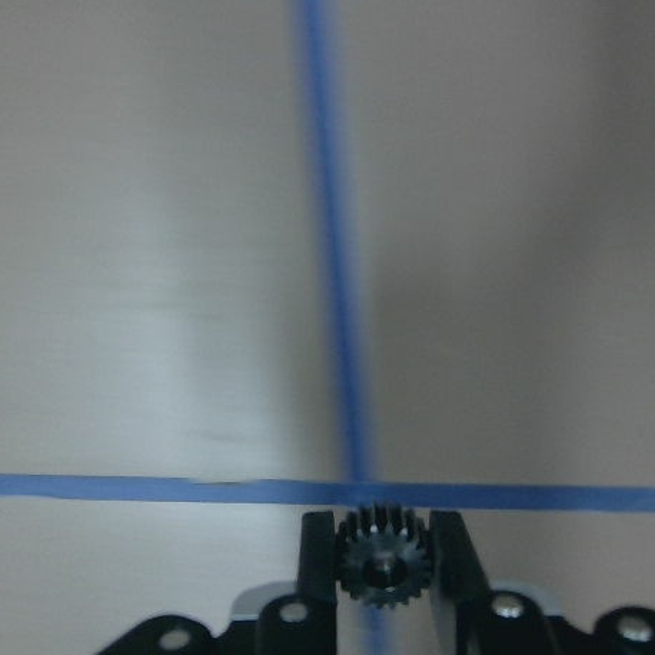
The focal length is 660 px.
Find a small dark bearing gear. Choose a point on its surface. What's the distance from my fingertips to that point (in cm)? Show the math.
Where the fingertips would meet: at (381, 552), depth: about 16.0 cm
Small dark bearing gear: at (385, 558), depth: about 13.7 cm
Ahead = object depth - fingertip depth = 13.7 - 16.0 = -2.3 cm
Right of the fingertips: about -0.1 cm
Down from the fingertips: about -0.7 cm
Straight-line distance = sqrt(ahead^2 + right^2 + down^2) = sqrt((-2.3)^2 + (-0.1)^2 + (-0.7)^2) = 2.4 cm
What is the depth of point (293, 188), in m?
0.24
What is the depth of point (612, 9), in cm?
21.7
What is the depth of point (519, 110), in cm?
22.7
